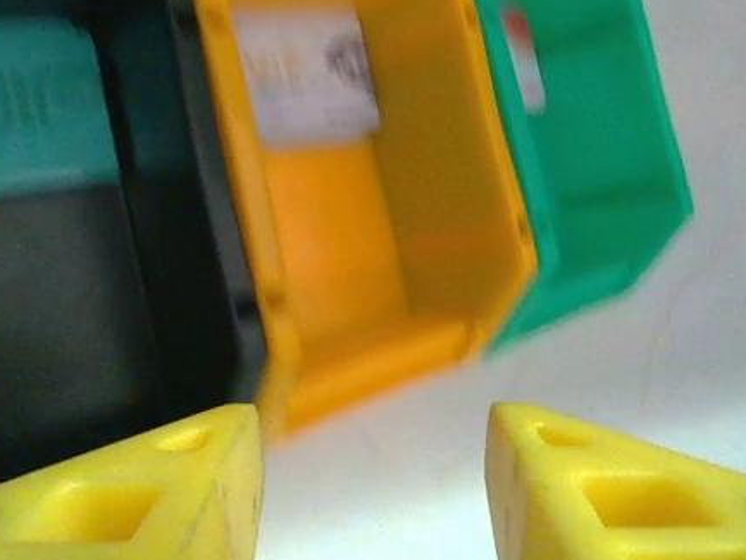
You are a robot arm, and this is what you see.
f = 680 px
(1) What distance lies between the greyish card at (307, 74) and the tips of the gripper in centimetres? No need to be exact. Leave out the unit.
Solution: 22
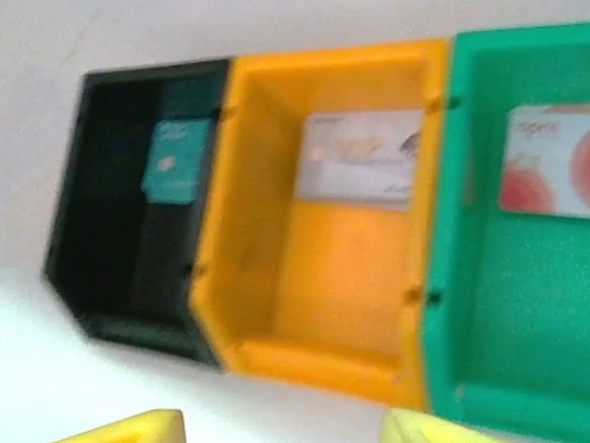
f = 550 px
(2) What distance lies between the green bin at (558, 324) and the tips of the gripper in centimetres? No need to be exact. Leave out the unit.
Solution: 23
